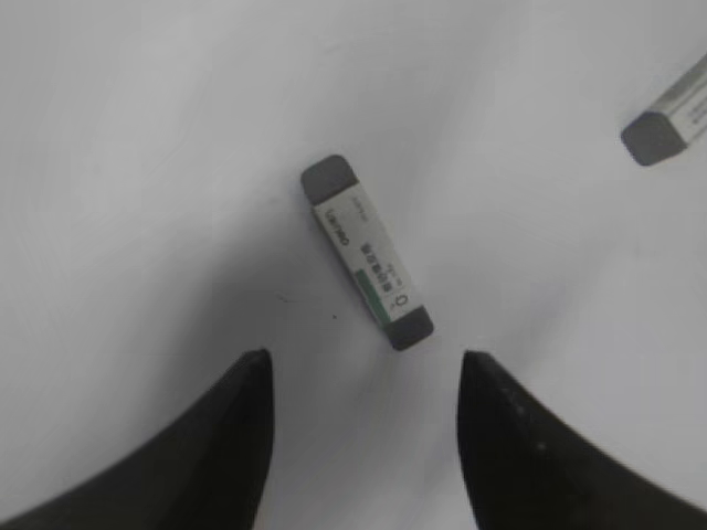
Operator: How long is the eraser seen at [345, 212] in reality (centimeters)? Round it. Reply in plain English.
Robot: About 6 centimeters.
Operator: For this image, determine the depth of the eraser seen at [345, 212]. Measure in centimeters. Round it. Reply in plain English.
Robot: Roughly 16 centimeters.
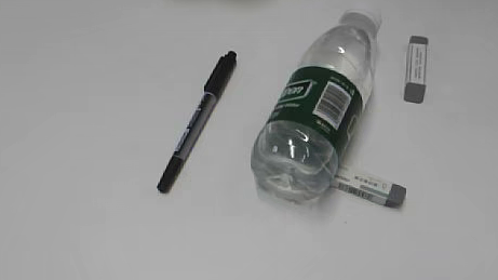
Operator: For this image, determine the depth of the pen seen at [214, 88]. Measure in centimeters. Round it. Reply in plain English.
Robot: Roughly 42 centimeters.
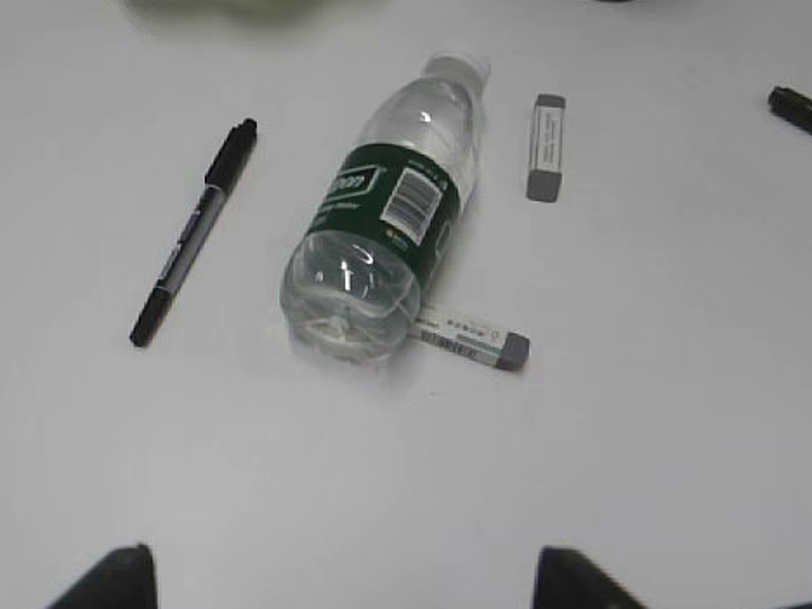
Operator: For this image, determine the depth of the bottle seen at [366, 255]. Measure in centimeters. Round it. Reply in plain English.
Robot: Roughly 34 centimeters.
